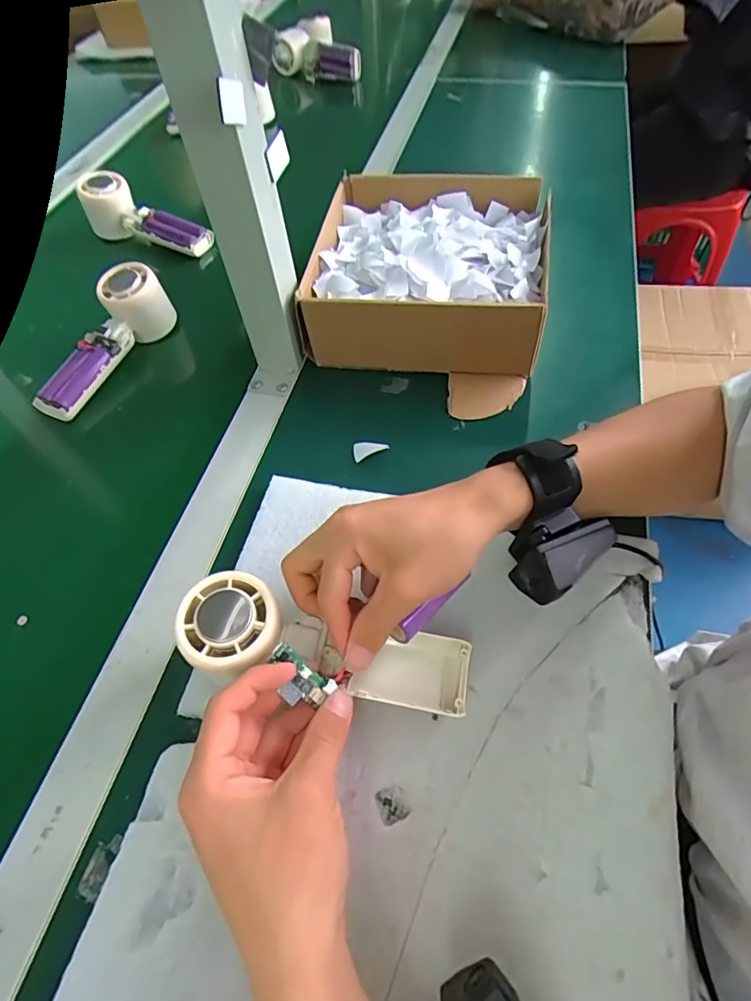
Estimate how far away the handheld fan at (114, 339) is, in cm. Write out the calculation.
Edges: (32, 404), (162, 286)
True span ~ 16.5 cm
Span in pixels = sqrt((162 - 32)**2 + (404 - 286)**2) = 176 px
Focal length ~ 510 px
Depth = focal length * true span / span in pixels = 510 * 16.5 / 176 = 47.8 cm
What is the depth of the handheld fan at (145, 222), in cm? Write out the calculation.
Edges: (77, 182), (200, 258)
True span ~ 16.9 cm
Span in pixels = sqrt((200 - 77)**2 + (258 - 182)**2) = 145 px
Depth = focal length * true span / span in pixels = 510 * 16.9 / 145 = 59.4 cm
